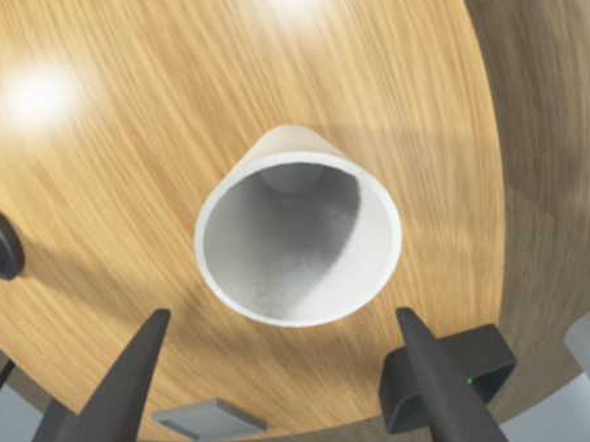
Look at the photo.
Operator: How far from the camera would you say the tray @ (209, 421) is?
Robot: Around 14.9 inches
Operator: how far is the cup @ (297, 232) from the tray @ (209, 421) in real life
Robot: Around 15.7 inches
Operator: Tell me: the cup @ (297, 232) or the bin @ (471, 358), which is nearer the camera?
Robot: The cup
